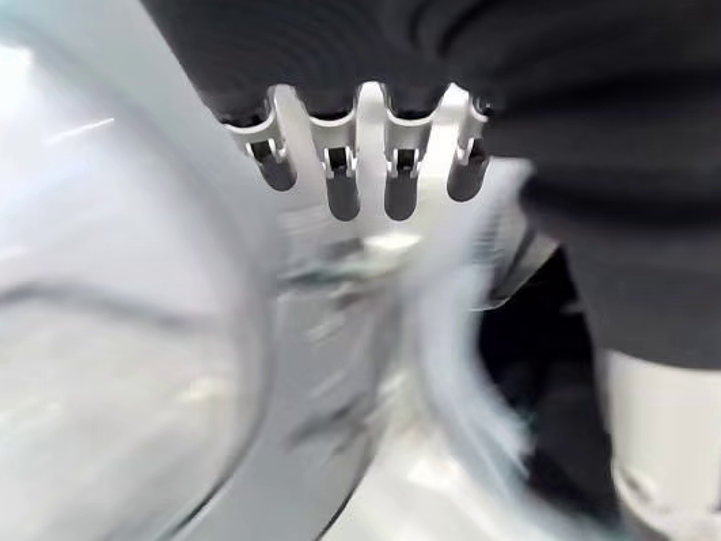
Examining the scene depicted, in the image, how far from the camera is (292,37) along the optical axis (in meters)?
0.07

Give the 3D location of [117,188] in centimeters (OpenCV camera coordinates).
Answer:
(-12.5, -4.2, 22.4)

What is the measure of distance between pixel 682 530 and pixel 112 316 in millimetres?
233

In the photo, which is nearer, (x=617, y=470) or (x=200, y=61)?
(x=200, y=61)

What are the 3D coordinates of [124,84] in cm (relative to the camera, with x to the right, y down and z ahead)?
(-11.5, -9.0, 21.4)

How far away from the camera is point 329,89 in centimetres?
8.7

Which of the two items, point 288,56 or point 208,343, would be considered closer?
point 288,56

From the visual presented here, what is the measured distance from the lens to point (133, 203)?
227mm

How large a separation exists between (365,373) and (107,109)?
0.19 m

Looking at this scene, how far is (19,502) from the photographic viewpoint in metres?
0.17

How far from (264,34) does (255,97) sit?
0.073 feet

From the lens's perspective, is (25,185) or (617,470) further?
(25,185)

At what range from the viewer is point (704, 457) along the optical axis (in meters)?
0.11

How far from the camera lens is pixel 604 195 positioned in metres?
0.07

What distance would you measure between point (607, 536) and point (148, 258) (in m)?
0.27

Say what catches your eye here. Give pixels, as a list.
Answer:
- door glass (79, 343)

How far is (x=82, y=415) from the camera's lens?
191 millimetres

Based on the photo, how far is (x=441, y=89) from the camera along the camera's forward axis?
92 mm
